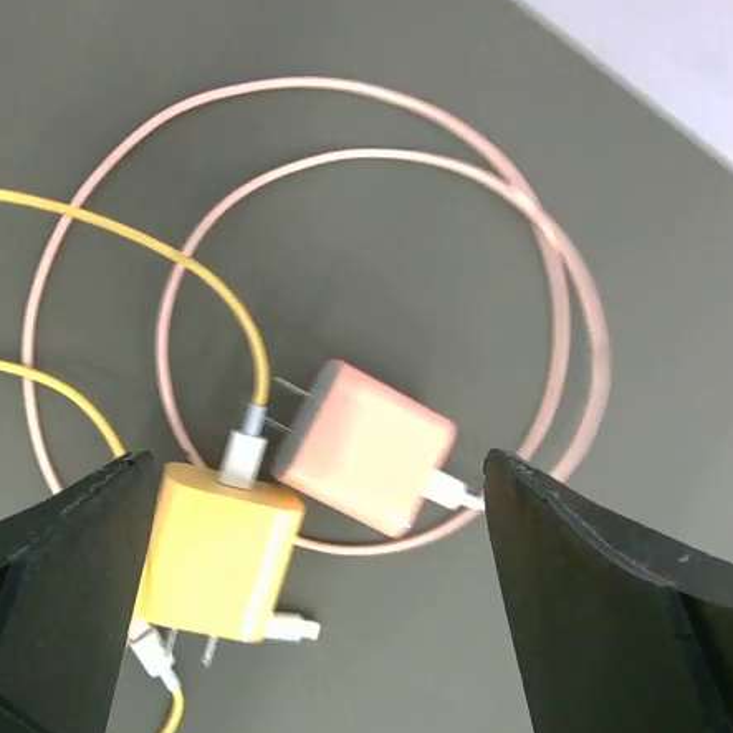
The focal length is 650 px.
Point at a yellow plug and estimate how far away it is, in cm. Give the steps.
Location: (222, 540)
Edges: (200, 633), (234, 488)
Size in the image = sqrt((234 - 200)^2 + (633 - 488)^2) = 149 px
Physical size ≈ 4.3 cm
Depth = focal length * physical size / size in the image = 650 * 4.3 / 149 = 18.8 cm
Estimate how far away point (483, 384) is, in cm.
23.0
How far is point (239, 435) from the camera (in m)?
0.191
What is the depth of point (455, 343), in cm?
22.7
